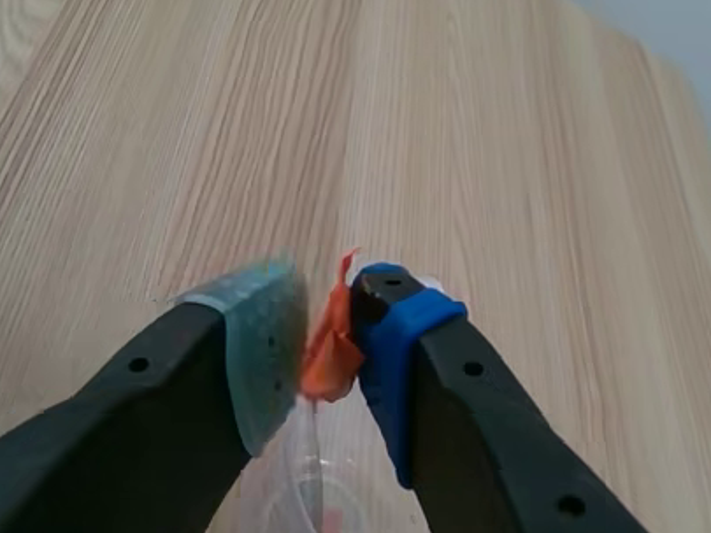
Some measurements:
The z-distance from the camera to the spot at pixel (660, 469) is 0.40 m.
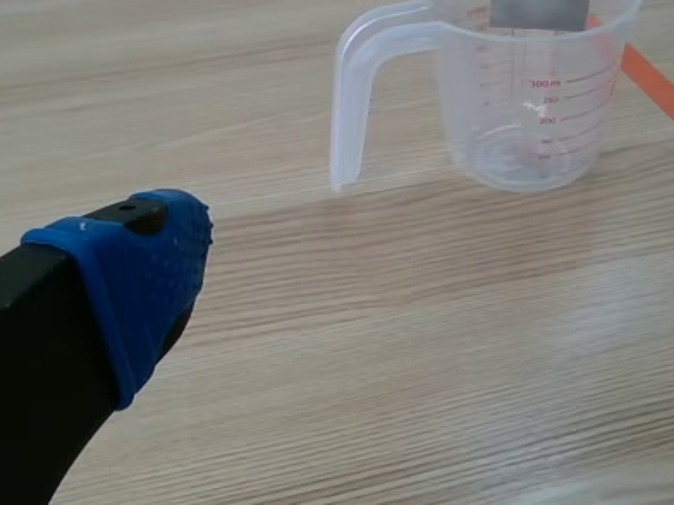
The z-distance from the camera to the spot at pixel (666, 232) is 0.29 m.
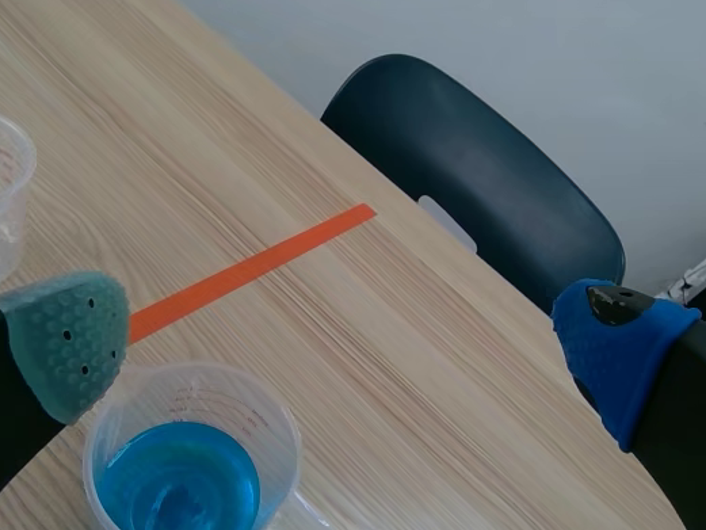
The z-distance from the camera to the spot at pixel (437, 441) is 0.40 m.
